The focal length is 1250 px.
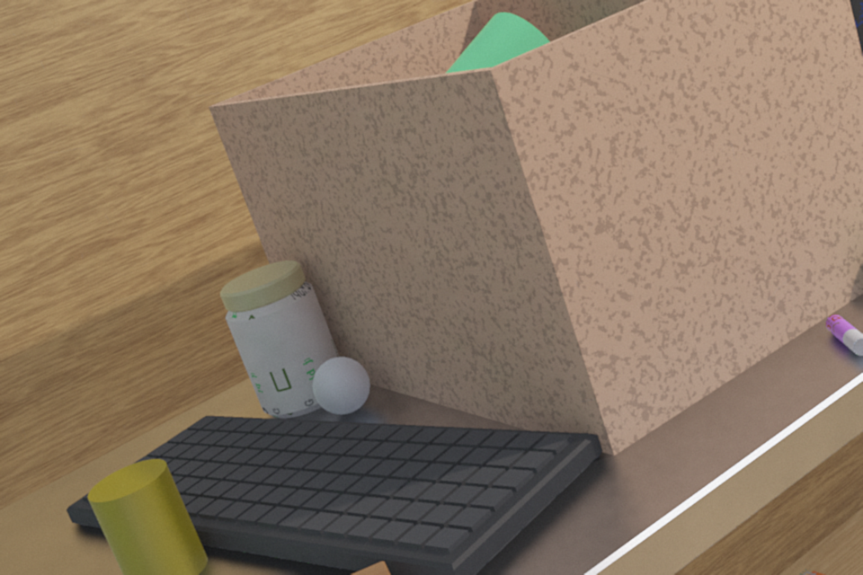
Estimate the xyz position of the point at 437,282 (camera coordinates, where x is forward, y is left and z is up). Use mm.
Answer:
(764, -4, 3)

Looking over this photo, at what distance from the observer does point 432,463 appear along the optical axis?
713 mm

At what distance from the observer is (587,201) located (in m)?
0.659

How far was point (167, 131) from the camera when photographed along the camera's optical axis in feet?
3.961

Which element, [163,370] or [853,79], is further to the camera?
[163,370]

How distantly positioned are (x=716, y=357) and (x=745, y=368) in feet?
0.081

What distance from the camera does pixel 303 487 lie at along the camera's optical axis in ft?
2.419

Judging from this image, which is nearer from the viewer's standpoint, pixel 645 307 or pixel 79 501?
pixel 645 307

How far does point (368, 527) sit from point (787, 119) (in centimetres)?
33.8

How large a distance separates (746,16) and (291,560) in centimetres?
39.7

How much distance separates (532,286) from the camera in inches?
26.59

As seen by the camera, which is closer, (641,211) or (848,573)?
(641,211)

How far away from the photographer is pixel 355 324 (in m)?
0.893

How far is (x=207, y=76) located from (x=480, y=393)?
57.9 centimetres

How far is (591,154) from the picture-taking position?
25.90 inches

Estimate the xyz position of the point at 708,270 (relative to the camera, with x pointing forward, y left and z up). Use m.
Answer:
(0.707, -0.157, 0.009)

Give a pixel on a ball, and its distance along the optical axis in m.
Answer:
(341,385), 0.853 m

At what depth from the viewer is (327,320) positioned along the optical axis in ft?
3.057

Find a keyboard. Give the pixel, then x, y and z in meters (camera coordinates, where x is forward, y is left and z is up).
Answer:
(365, 489), at (0.705, 0.037, -0.114)
